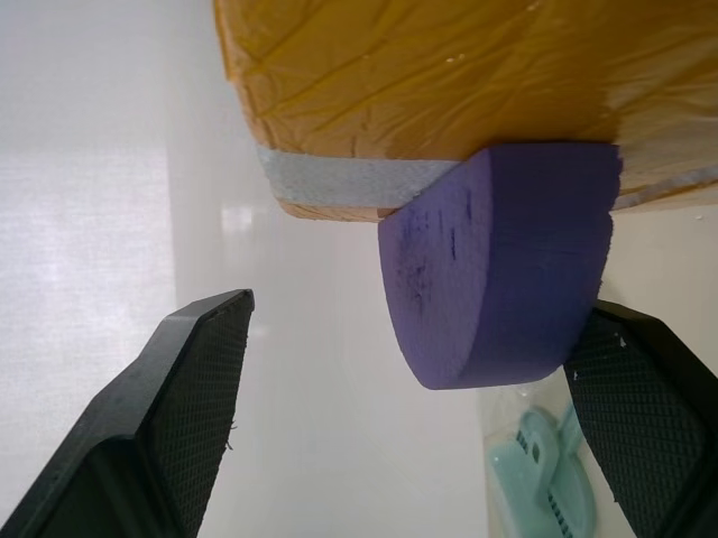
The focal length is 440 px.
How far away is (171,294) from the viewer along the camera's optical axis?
1.630 ft

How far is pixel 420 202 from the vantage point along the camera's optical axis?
0.306 feet

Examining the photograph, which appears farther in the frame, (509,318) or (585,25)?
(509,318)

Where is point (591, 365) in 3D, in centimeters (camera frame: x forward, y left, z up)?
(8.4, -4.5, -1.8)

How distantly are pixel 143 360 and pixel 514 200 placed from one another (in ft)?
0.207

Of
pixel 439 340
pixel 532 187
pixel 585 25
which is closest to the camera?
pixel 585 25

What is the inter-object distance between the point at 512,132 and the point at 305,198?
46 mm

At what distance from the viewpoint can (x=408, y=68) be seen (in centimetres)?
5.4

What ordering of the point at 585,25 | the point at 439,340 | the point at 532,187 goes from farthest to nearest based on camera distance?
1. the point at 439,340
2. the point at 532,187
3. the point at 585,25

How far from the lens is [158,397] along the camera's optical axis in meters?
0.063

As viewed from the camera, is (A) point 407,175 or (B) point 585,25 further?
(A) point 407,175

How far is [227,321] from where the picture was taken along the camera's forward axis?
88 millimetres

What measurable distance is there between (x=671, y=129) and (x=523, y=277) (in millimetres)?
32

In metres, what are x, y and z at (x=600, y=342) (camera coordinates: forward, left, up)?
(0.081, -0.045, -0.013)

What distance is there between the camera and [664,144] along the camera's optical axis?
0.073m

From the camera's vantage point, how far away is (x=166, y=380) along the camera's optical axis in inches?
2.56

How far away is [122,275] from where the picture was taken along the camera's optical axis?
49.0 cm

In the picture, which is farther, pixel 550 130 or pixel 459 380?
pixel 459 380

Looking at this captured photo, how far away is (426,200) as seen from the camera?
0.090 meters

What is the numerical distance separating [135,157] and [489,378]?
0.505 metres

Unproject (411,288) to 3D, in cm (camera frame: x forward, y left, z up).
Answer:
(11.2, -1.3, -0.4)

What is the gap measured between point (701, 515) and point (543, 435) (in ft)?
0.944

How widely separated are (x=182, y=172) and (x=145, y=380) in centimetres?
47.3
